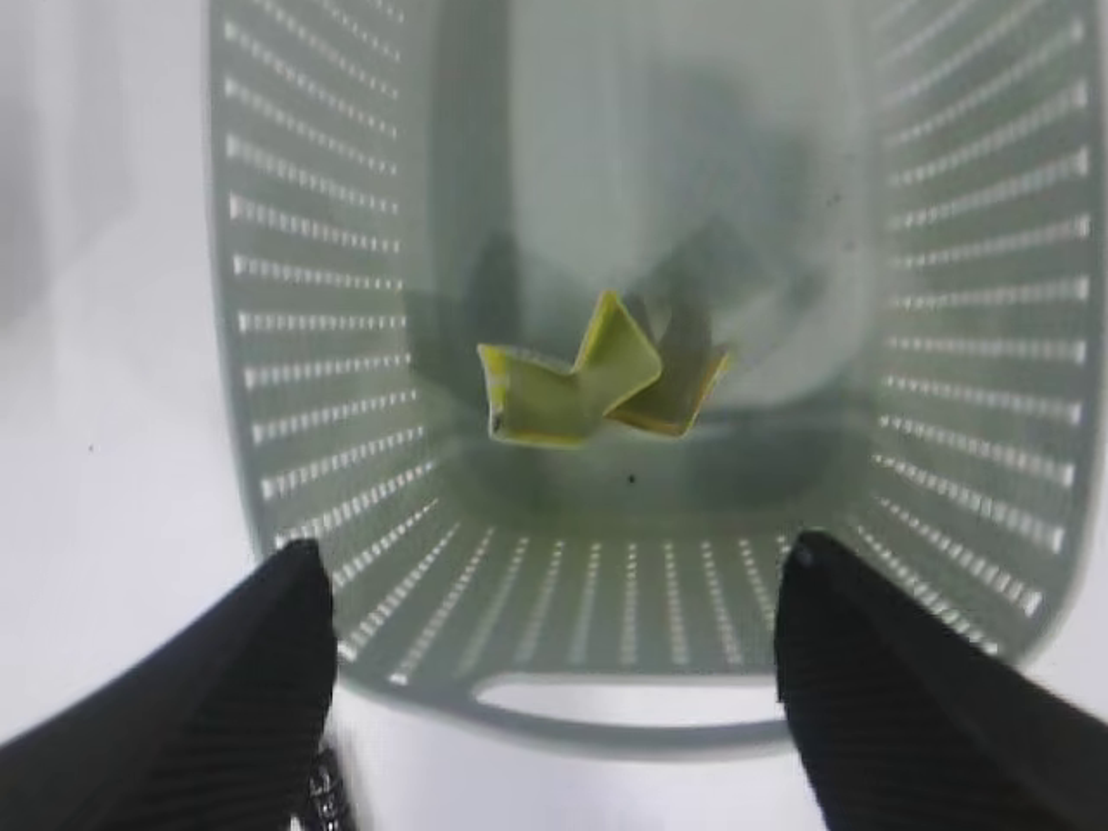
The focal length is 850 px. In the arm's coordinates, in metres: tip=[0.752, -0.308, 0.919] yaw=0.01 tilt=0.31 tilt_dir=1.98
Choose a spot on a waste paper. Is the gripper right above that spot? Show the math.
Waste paper: at (589, 380)
Going straight down, the gripper lands at: (588, 436)
Offset right in the image ≈ 0.000 m
Offset up in the image ≈ 0.014 m
Image right, in the arm's axes = (cos(yaw), sin(yaw)) = (cos(0.01), sin(0.01)) = (1.000, 0.010)
Image up, in the arm's axes = (-sin(yaw), cos(yaw)) = (-0.010, 1.000)
Move = offset right * image right + offset up * image up = 0.000 * (1.000, 0.010) + 0.014 * (-0.010, 1.000) = (0.000, 0.014) m
Goal = tip + move = (0.752, -0.308) + (0.000, 0.014) = (0.752, -0.294) m
Length of the move = sqrt(0.000^2 + 0.014^2) = 0.014 m
Lined up (within 0.02 m)? 0.014 < 0.02, so yes
